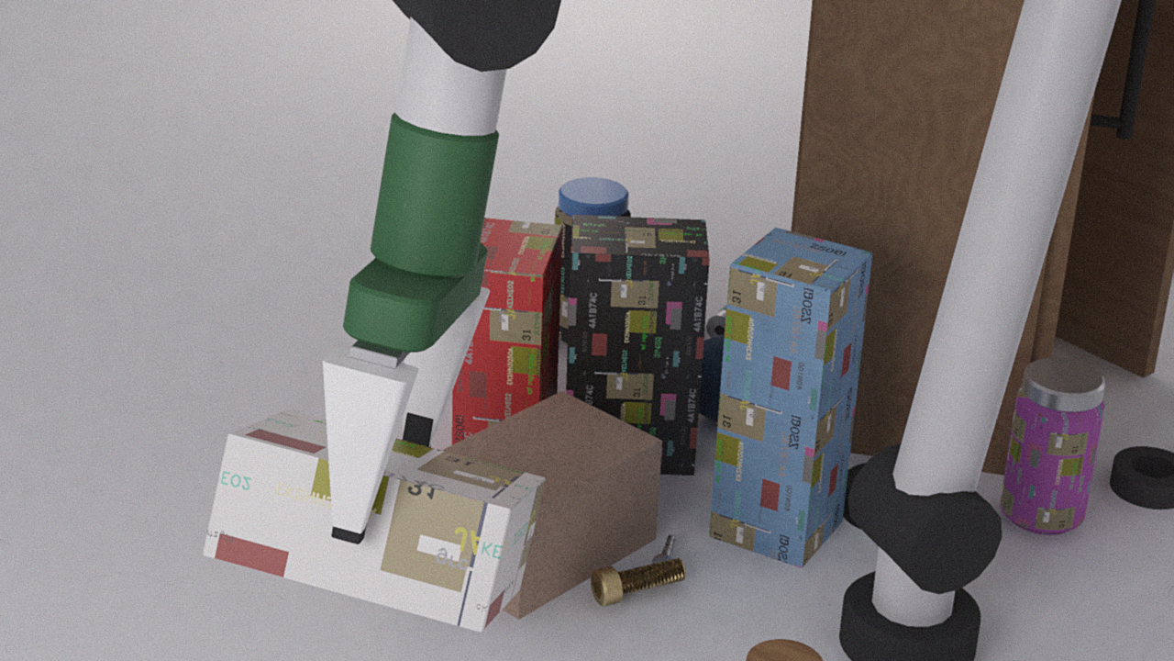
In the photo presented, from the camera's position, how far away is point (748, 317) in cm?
132.1

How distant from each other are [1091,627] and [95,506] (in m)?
0.687

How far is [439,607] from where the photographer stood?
1.034 m

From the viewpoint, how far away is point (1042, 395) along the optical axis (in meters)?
1.381

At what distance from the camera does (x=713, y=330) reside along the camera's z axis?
166.4 cm

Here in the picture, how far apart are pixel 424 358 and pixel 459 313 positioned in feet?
0.254

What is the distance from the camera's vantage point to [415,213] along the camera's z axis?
99.9cm

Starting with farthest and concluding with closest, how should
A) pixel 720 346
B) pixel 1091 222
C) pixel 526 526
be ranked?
pixel 1091 222 > pixel 720 346 > pixel 526 526

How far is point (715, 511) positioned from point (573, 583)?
0.389 feet

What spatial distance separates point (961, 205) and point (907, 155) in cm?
5.2

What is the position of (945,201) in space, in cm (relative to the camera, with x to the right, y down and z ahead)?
(25.0, -9.0, 141.2)

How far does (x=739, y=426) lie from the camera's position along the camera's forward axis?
1360mm

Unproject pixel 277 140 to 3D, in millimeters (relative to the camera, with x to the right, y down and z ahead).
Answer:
(-309, -190, 2016)

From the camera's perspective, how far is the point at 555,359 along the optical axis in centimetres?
150.2

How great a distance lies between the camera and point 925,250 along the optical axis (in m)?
1.432

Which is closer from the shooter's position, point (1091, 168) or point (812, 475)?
point (812, 475)

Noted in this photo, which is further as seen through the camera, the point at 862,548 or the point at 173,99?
the point at 173,99
